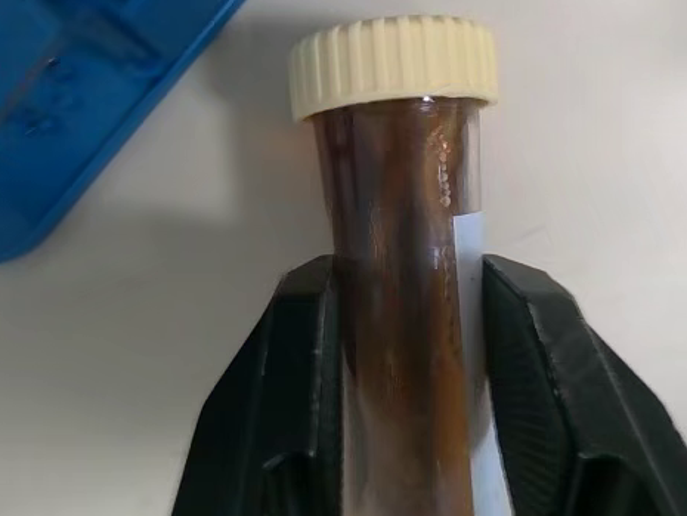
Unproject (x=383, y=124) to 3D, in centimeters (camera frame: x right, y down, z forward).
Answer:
(0.6, -1.9, 8.1)

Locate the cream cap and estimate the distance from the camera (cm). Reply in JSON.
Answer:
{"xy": [393, 67], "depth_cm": 7.8}

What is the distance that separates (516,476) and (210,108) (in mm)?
80

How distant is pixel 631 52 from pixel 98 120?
9.9 cm

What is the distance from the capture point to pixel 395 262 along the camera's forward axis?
0.08 metres

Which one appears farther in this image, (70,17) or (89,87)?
(89,87)

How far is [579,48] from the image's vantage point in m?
0.11

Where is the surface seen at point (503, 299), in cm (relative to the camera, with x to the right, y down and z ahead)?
(2.2, 0.6, 8.2)

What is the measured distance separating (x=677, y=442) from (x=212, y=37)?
3.76 inches

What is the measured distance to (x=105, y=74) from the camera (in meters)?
0.10

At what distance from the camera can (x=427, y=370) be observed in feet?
0.28

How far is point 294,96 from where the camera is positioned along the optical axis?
0.09m

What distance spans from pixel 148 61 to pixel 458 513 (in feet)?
0.29

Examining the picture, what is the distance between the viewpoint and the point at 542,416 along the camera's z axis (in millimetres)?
66

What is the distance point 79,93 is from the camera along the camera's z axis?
9.9 centimetres

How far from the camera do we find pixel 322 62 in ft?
0.27

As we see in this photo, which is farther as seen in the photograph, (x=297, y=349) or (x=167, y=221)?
(x=167, y=221)
